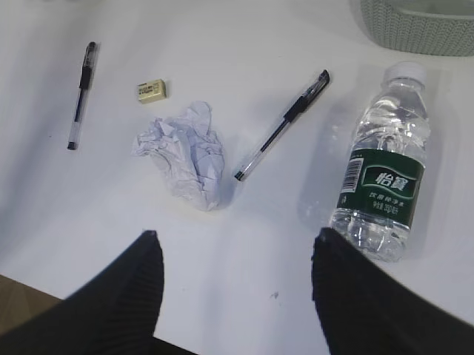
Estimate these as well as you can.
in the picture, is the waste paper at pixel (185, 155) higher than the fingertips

yes

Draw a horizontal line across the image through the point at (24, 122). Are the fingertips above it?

no

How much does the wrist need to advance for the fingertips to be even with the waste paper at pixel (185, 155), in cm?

22.1 centimeters

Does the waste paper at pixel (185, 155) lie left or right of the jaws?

left

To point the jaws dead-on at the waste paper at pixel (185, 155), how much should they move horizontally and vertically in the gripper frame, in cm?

4.3 centimeters to the left, 6.3 centimeters down

